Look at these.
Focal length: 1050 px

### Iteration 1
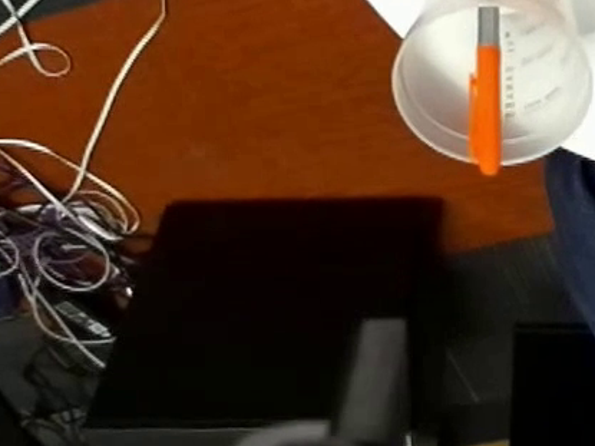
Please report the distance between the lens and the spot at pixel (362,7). 1.37 m.
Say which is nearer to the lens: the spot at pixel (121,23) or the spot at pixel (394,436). The spot at pixel (394,436).
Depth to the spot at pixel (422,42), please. 0.52 m.
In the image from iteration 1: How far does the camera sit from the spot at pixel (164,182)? 1.64 m.

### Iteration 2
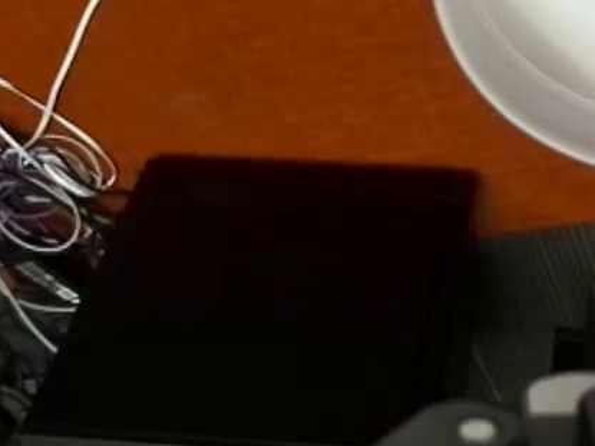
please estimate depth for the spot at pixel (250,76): 1.25 m.
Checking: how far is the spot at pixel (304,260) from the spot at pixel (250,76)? 0.22 m.

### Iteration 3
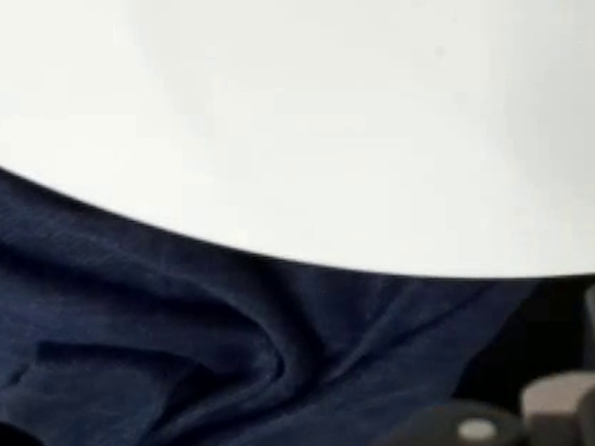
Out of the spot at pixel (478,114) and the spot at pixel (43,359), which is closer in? The spot at pixel (478,114).
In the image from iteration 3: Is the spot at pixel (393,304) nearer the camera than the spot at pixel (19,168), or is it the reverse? The spot at pixel (19,168).
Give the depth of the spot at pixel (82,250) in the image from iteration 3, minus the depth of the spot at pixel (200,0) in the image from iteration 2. -0.64 m.
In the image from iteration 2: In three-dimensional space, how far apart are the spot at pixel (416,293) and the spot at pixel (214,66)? 0.35 m.
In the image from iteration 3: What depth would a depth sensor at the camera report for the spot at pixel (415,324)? 0.62 m.
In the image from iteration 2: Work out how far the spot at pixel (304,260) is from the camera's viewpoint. 1.25 m.
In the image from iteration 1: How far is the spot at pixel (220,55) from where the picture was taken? 1.46 m.
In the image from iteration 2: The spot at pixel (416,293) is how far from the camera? 1.19 m.
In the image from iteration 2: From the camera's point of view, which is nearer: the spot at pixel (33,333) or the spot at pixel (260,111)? The spot at pixel (260,111).
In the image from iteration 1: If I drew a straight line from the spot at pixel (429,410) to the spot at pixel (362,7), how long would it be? 0.61 m.
